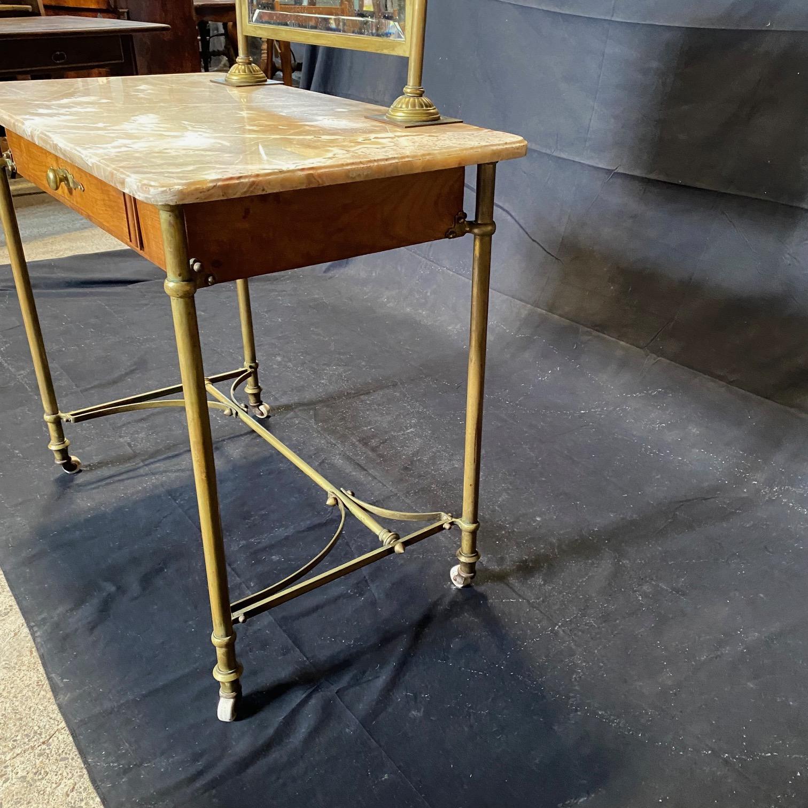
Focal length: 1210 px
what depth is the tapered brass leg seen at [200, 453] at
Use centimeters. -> Somewhere near 163.7cm.
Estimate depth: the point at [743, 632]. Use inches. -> 77.8in, roughly.
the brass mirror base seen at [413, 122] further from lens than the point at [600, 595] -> No
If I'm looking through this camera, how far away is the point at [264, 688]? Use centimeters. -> That's 184.2cm.
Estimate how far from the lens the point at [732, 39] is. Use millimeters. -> The point at [732, 39] sits about 2333mm away.
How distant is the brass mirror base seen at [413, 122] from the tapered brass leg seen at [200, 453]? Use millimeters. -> Close to 582mm.
